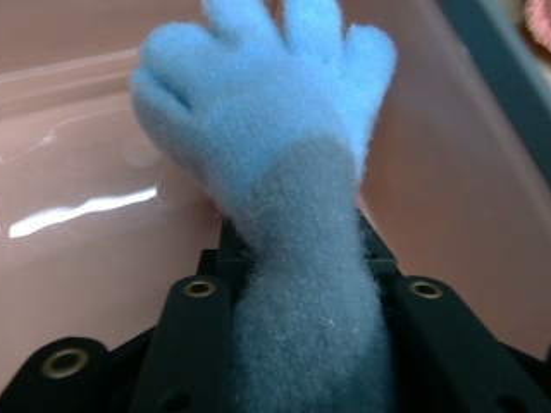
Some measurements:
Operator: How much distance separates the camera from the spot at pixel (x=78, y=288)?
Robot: Approx. 141 millimetres
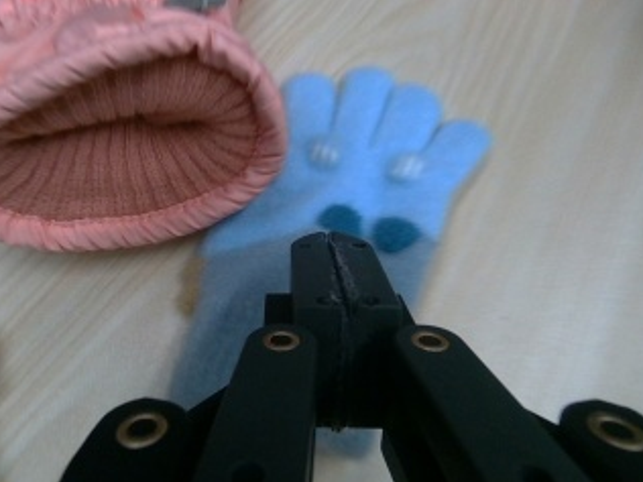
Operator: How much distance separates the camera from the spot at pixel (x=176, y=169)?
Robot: Approx. 126 millimetres
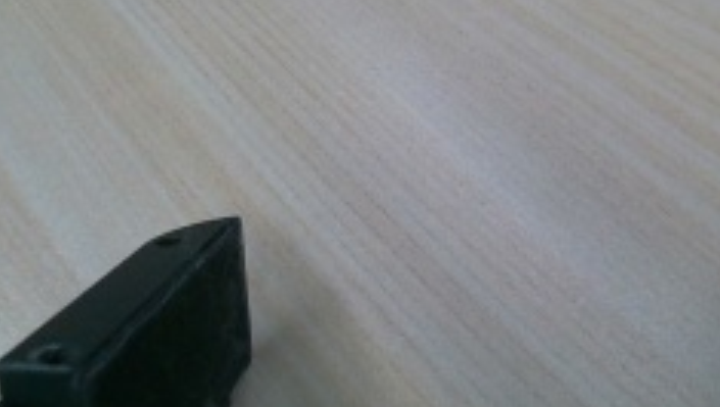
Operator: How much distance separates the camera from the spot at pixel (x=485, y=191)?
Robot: Approx. 112 millimetres
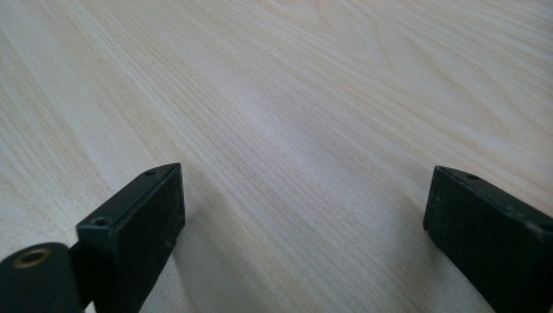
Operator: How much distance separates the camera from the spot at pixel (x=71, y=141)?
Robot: Approx. 116 millimetres
